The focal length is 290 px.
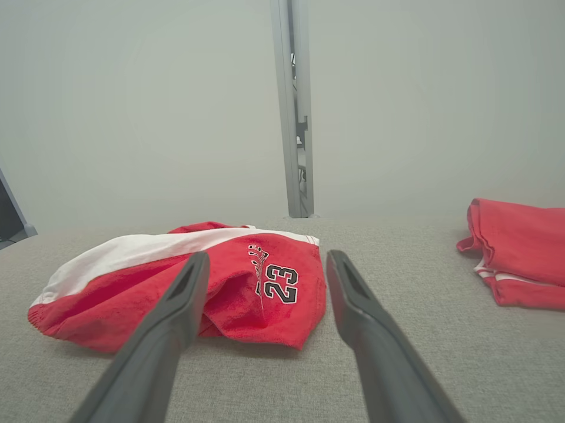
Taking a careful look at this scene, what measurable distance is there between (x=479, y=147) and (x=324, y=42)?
42.8cm

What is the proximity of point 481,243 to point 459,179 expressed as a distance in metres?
0.468

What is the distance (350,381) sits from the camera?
21.5cm

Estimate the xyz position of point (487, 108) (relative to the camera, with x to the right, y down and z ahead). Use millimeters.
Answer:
(450, -227, 663)

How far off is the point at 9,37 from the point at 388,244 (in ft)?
3.549

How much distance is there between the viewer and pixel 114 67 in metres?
0.734

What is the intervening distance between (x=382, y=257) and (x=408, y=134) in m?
0.459

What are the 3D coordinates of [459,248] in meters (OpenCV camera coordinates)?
(0.211, 0.045, 0.360)

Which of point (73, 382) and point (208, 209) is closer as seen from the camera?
point (73, 382)

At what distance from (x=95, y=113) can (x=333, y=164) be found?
67.8cm

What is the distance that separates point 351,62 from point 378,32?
7.7 centimetres

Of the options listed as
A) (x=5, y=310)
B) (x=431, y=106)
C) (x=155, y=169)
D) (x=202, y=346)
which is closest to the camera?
(x=202, y=346)

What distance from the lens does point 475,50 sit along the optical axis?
0.623 metres

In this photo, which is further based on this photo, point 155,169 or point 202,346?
point 155,169

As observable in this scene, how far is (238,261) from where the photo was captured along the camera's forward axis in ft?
0.807

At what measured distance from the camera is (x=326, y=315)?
275 millimetres

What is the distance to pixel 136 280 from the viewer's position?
0.816ft

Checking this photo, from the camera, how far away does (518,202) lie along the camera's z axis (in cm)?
72.6

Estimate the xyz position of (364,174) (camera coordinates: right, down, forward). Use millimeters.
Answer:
(209, -94, 768)

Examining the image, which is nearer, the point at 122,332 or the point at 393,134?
the point at 122,332

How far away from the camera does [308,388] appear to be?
0.214m

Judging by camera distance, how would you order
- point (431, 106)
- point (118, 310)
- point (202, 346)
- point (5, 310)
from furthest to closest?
point (431, 106)
point (5, 310)
point (202, 346)
point (118, 310)

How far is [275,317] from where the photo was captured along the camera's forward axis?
25.0 cm
